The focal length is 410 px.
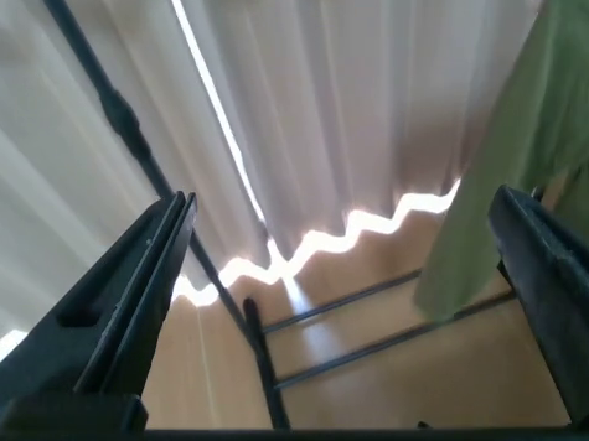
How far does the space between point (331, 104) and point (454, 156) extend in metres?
0.465

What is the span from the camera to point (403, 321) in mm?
1080

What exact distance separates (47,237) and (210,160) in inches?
17.47

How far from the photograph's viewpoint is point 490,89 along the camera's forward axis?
1025 mm

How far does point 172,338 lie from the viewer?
1.177 metres

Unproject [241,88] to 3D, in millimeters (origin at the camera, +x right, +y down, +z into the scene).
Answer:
(-109, -275, 843)

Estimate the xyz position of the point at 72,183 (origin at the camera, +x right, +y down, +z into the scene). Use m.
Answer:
(-0.490, -0.081, 0.911)

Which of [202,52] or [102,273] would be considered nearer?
[102,273]

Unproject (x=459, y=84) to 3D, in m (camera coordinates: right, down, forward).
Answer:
(0.413, -0.340, 0.987)

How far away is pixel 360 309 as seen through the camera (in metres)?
1.125

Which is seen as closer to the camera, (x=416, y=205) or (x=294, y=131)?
(x=294, y=131)

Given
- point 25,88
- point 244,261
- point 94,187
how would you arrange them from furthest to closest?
point 244,261
point 94,187
point 25,88

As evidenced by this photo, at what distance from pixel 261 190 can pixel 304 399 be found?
1.789ft

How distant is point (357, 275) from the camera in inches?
46.74

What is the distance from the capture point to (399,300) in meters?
1.119

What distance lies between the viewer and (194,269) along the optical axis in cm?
120.6

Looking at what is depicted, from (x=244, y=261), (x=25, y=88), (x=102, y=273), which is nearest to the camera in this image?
(x=102, y=273)

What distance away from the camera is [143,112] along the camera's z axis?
831mm

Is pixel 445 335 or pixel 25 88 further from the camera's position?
pixel 445 335

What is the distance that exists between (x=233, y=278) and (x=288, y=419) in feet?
1.467

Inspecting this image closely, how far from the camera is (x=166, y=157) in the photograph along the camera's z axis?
926mm

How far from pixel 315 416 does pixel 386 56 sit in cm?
86.1

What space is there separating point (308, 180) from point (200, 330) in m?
0.534
